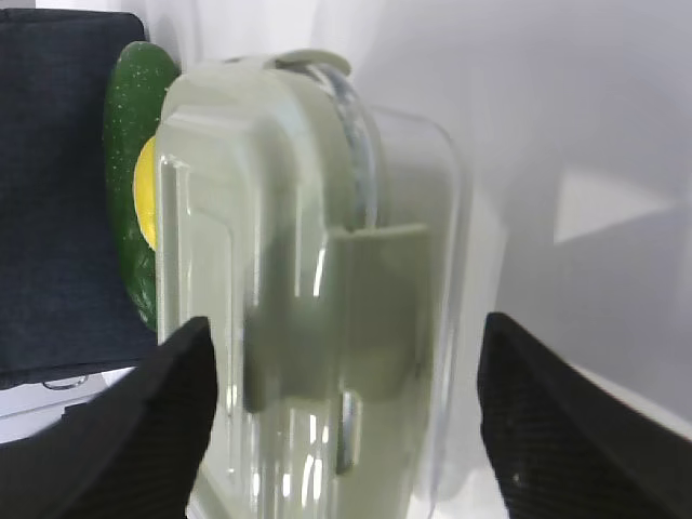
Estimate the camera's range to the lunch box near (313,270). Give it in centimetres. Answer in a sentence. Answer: From the lens, the lunch box near (313,270) is about 11 centimeters away.
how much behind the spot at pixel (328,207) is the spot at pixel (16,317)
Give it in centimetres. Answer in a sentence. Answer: In this image, the spot at pixel (16,317) is behind the spot at pixel (328,207) by roughly 22 centimeters.
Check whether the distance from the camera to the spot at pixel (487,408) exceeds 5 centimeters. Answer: Yes.
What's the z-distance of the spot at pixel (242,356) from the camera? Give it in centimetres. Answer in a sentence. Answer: The spot at pixel (242,356) appears at a camera distance of 12 centimeters.
